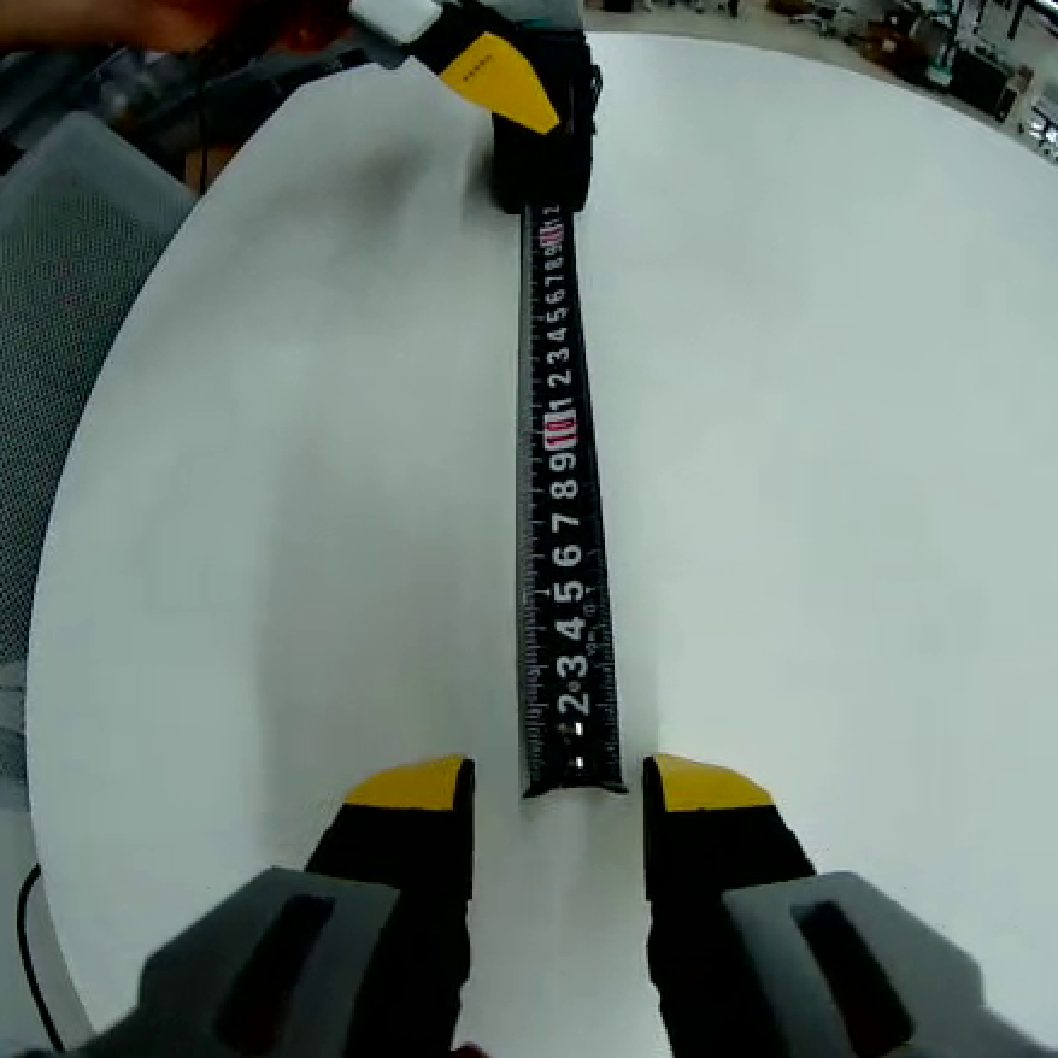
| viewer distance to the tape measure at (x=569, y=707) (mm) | 123 |
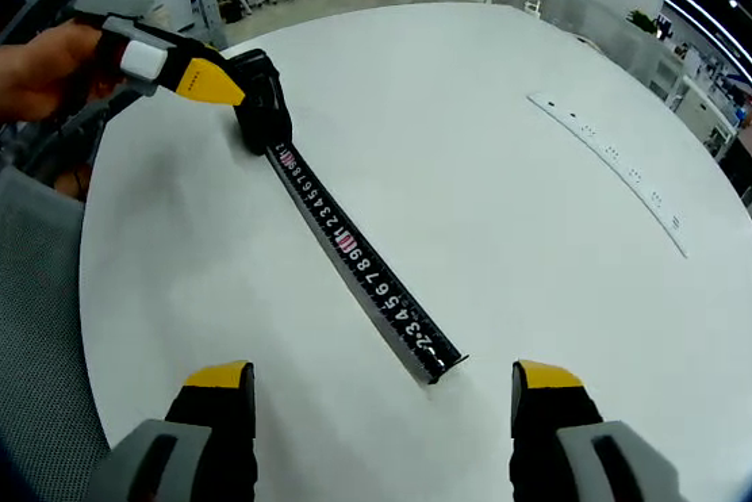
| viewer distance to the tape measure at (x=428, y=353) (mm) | 148 |
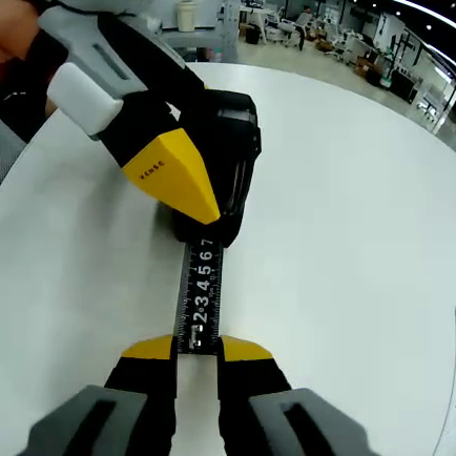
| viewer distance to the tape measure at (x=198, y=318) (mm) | 117 |
